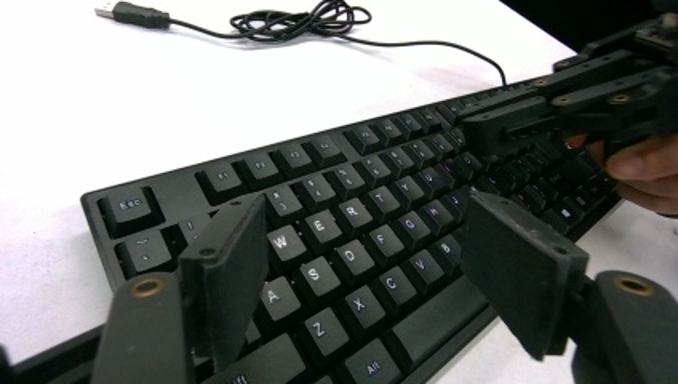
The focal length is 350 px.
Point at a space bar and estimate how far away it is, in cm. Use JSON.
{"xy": [427, 328], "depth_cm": 14.1}
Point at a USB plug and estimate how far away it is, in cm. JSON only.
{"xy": [128, 16], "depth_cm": 23.8}
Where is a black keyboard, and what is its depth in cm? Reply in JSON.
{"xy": [373, 309], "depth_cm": 13.8}
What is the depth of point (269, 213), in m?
0.154
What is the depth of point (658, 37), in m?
0.177
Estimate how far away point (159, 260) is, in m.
0.125
